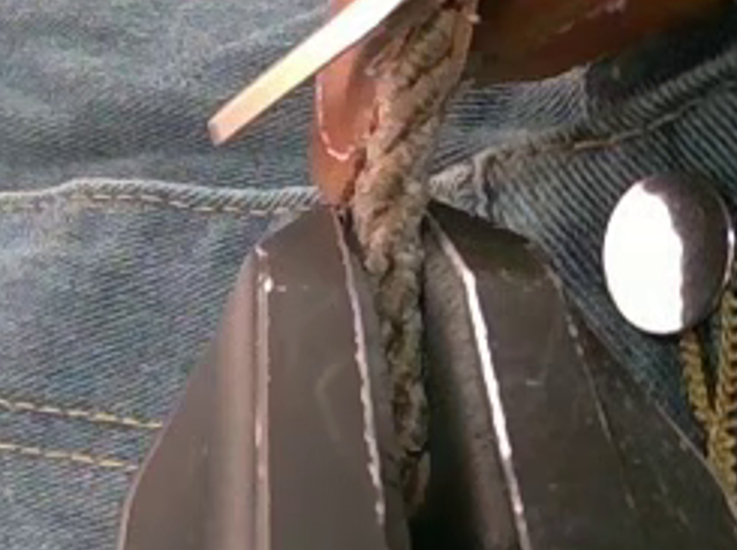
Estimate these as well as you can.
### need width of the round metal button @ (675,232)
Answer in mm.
roughly 12 mm

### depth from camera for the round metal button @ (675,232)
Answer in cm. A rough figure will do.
roughly 11 cm

